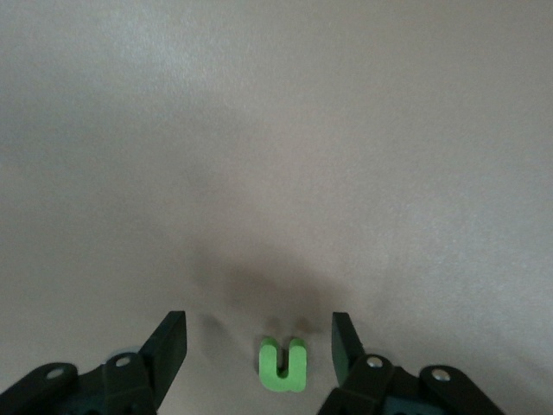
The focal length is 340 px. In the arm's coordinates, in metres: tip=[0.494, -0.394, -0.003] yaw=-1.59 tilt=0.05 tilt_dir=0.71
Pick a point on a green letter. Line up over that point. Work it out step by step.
Green letter: pixel (297, 367)
Where the gripper would land: (258, 337)
Gap right in the picture ≈ 0.019 m
Gap up in the picture ≈ -0.011 m
Picture right, in the arm's axes = (cos(yaw), sin(yaw)) = (cos(-1.59), sin(-1.59)) = (-0.019, -1.000)
Picture up, in the arm's axes = (-sin(yaw), cos(yaw)) = (1.000, -0.019)
Move = gap right * picture right + gap up * picture up = 0.019 * (-0.019, -1.000) + (-0.011) * (1.000, -0.019) = (-0.011, -0.019) m
Target = tip + move = (0.494, -0.394) + (-0.011, -0.019) = (0.483, -0.413) m
Distance to move = sqrt((-0.011)^2 + (-0.019)^2) = 0.022 m
Lined up before moving (within 0.02 m)? 0.022 >= 0.02, so no
